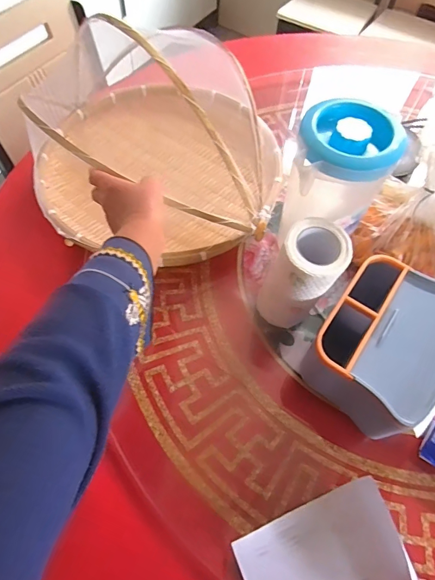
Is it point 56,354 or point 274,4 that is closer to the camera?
point 56,354

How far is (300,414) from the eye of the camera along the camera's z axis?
0.61 metres

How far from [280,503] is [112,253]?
0.37m

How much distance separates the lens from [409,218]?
58.8 cm

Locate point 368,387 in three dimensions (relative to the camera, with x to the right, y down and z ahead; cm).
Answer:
(16.4, 10.6, 42.2)

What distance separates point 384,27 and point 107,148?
1.71 metres

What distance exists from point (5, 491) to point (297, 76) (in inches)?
36.57

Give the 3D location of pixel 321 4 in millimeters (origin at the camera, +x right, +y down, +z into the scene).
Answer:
(501, -1385, 1899)

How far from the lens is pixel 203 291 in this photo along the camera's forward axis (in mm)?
627

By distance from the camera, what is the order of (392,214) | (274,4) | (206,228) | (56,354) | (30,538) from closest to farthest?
(30,538)
(56,354)
(392,214)
(206,228)
(274,4)

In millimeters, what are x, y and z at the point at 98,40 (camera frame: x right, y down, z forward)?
(-283, -593, 921)

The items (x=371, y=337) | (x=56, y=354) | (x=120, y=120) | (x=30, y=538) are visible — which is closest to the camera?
(x=30, y=538)

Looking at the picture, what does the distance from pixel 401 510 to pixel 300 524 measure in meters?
0.13

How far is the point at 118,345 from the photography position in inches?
12.24

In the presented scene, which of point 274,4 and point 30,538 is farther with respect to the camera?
point 274,4

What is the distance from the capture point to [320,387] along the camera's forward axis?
19.22 inches

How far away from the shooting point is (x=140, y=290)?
0.36 meters

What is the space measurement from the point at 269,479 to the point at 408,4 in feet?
7.76

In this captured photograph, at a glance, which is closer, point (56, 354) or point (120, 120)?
point (56, 354)

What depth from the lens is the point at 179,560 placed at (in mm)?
440

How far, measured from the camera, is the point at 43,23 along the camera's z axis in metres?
0.81

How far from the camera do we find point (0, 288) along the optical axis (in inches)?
26.45

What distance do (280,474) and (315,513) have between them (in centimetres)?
5.9
